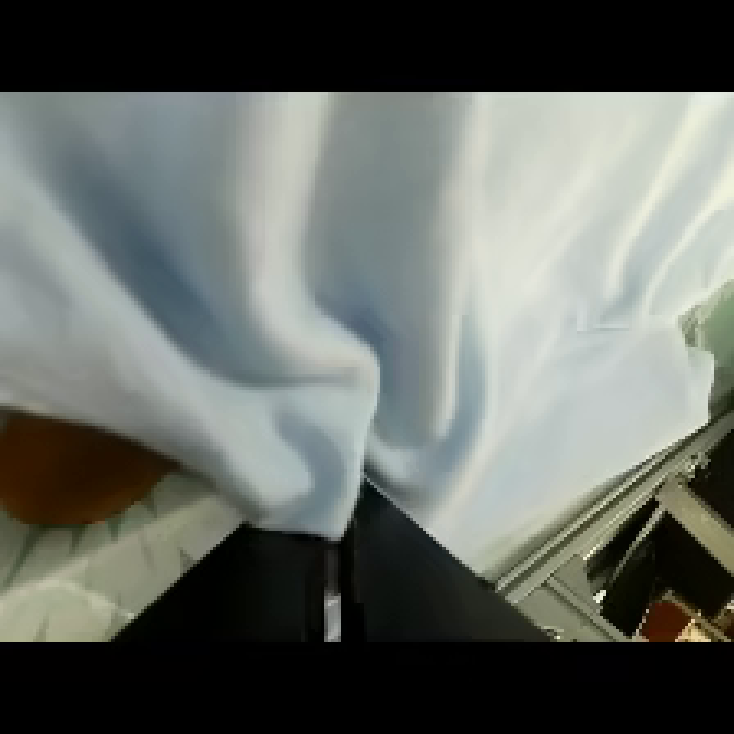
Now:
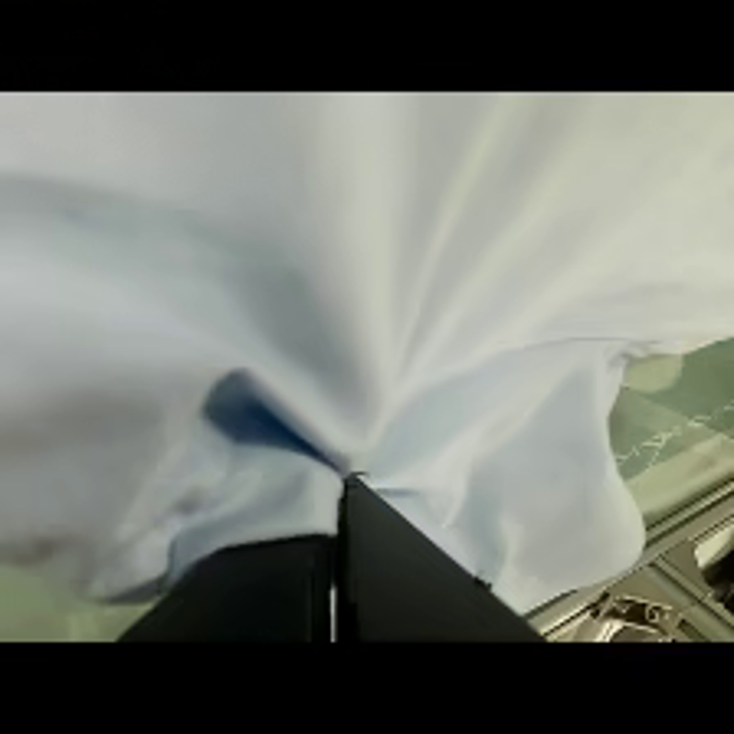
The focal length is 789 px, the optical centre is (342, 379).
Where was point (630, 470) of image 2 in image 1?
hidden
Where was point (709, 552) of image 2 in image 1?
[594, 550]
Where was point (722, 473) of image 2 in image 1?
[608, 486]
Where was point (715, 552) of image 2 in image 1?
[600, 549]
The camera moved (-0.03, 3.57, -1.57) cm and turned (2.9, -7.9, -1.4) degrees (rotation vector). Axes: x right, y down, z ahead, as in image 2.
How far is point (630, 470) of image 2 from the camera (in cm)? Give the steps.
Match in image 1: hidden, so can't triangulate
Depth ≈ 34.5 cm
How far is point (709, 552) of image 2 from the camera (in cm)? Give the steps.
Match in image 1: (594, 550)
Lens distortion: small
With the camera's turn undone = (594, 550) rotated by (-2.9, 7.9, 1.4) degrees = (719, 611)
Parallax in y = 611 − 552 = 59 px
Pixels from centre = 611 − 379 = 232 px
Depth = (focal length × move down − pixels from centre × move ahead) / parallax = (789 × 3.57 − 232 × (-1.57)) / 59 = (2816.73 − (-364.24)) / 59 = 3180.97 / 59 = 53.9 cm
